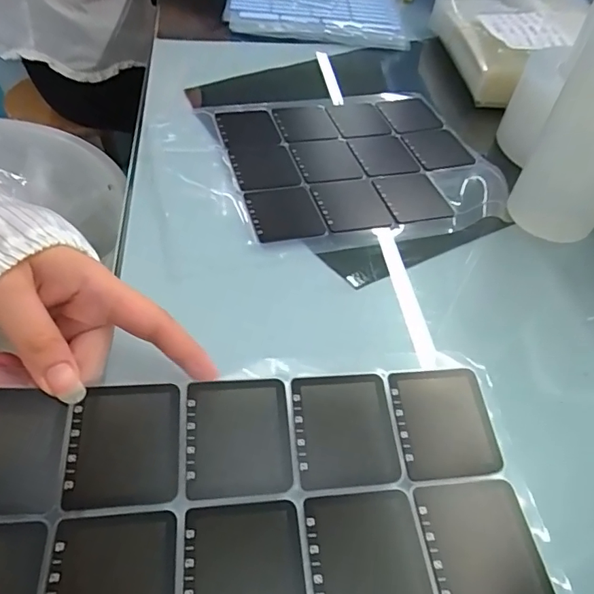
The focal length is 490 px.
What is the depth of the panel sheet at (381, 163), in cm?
41.3
